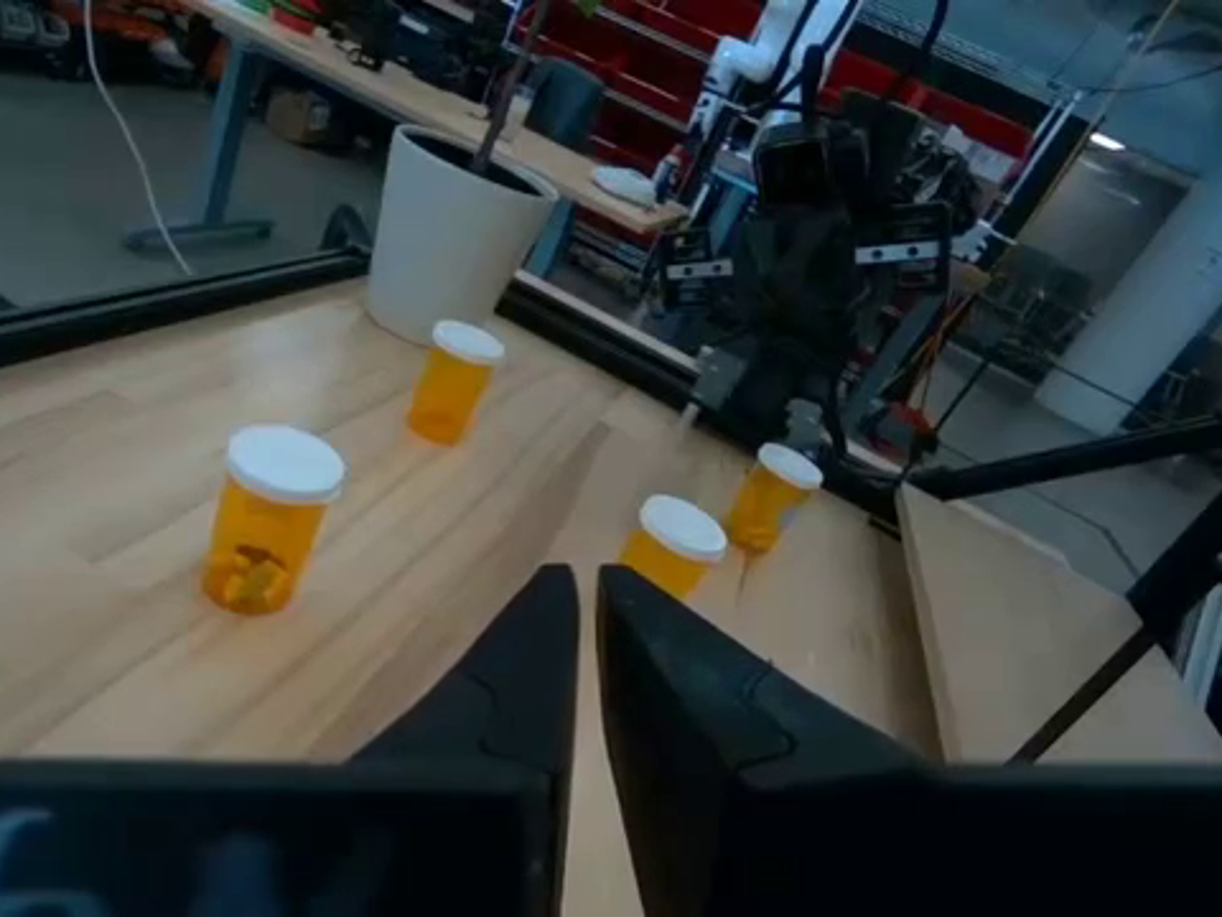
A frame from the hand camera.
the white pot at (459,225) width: 0.107 metres
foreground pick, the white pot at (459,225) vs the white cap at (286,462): The white cap
